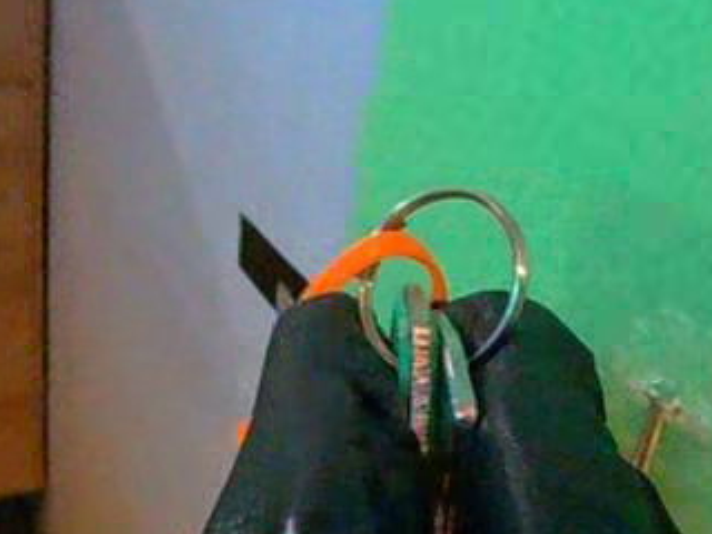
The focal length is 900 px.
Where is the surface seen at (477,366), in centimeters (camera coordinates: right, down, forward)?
(1.1, 0.9, 8.0)

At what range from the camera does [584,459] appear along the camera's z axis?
0.220 ft

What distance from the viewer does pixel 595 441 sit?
0.07m

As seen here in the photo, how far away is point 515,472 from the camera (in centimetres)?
6.5

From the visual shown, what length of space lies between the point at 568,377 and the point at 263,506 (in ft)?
0.10

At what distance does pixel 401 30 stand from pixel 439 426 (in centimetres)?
13.1

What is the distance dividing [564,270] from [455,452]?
0.08 metres

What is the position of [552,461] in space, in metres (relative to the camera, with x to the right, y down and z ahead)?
(0.014, 0.014, 0.066)

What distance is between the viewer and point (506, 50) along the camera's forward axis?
15.9 cm

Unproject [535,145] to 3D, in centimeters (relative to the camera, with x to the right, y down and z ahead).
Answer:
(3.1, -2.1, 15.4)

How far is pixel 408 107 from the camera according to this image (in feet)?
0.62

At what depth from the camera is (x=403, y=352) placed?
8.1cm

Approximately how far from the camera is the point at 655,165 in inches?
5.17

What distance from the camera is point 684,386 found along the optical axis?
0.13m

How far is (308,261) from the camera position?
0.24 meters

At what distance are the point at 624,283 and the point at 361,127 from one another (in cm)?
8.9

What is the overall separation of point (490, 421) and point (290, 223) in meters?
0.18
